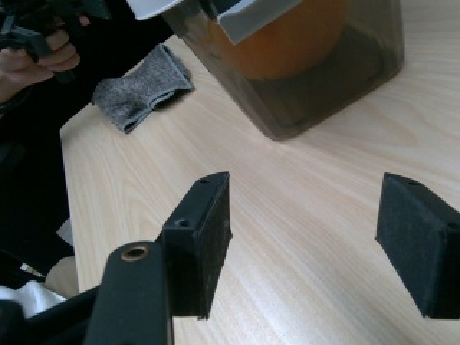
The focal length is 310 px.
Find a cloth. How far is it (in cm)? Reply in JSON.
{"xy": [127, 97], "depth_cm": 40.6}
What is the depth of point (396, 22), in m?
0.206
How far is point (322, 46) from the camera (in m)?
0.197
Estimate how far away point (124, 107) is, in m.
0.412
